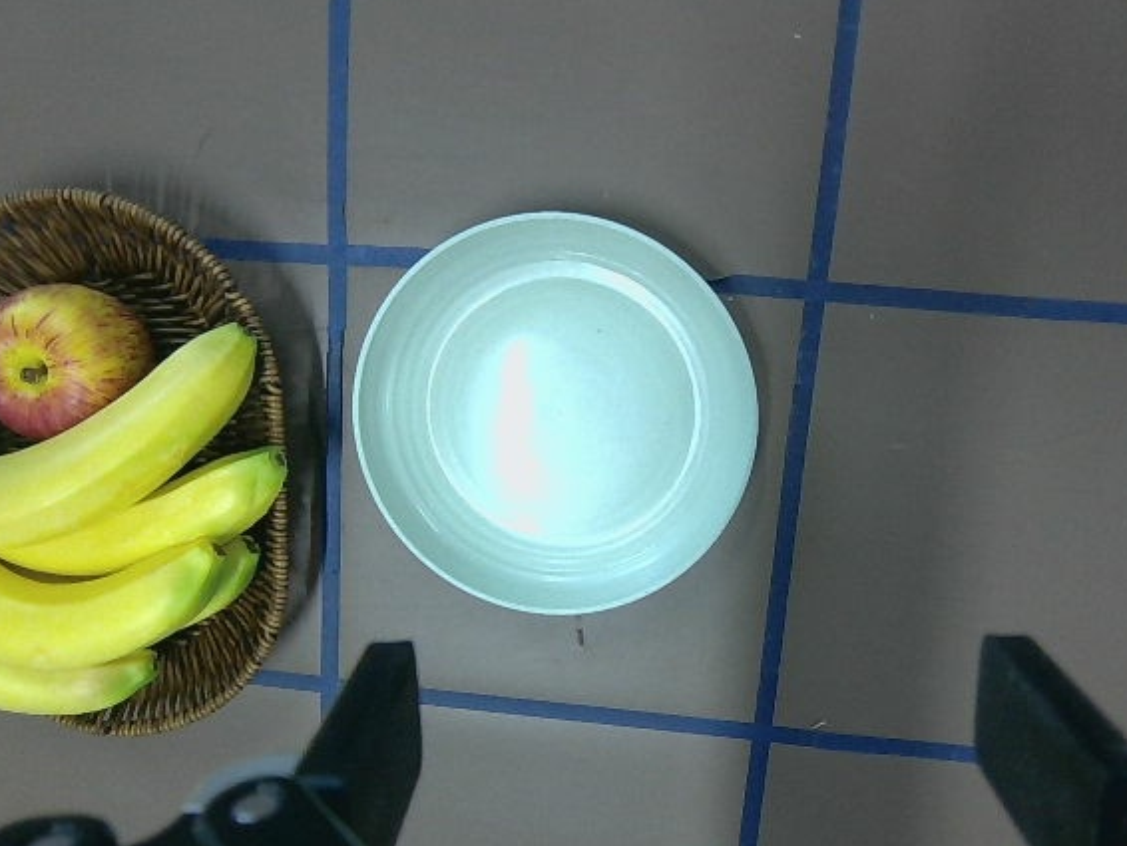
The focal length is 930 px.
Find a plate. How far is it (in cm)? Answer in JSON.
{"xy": [558, 411], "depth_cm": 46.7}
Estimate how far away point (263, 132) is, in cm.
45.8
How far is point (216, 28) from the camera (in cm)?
45.0
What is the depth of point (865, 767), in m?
0.502
